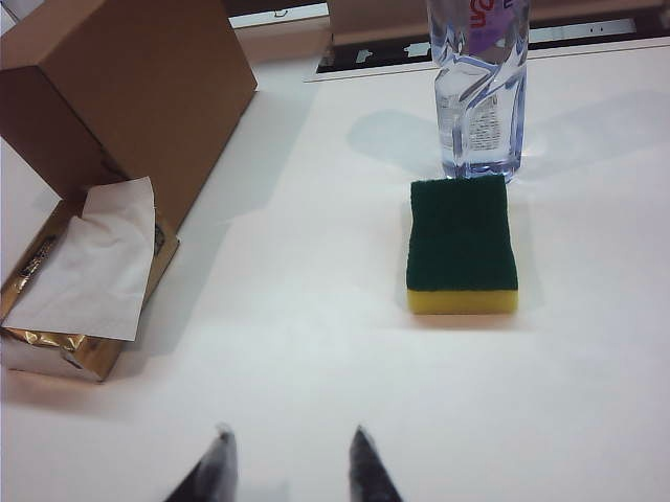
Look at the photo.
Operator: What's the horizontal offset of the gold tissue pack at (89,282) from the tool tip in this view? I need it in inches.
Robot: left: 6.9 in
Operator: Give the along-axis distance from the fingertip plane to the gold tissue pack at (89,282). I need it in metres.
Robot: roughly 0.213 m
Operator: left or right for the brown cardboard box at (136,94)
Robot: left
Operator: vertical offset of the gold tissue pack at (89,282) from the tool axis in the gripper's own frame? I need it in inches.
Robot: down: 4.6 in
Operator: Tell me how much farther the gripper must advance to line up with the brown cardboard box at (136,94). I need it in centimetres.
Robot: roughly 32.9 cm
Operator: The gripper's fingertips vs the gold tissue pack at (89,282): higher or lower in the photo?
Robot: lower
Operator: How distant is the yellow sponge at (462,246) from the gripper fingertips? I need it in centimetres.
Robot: roughly 24.7 cm
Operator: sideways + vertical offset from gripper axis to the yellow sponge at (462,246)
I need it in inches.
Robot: right: 3.4 in / down: 3.3 in
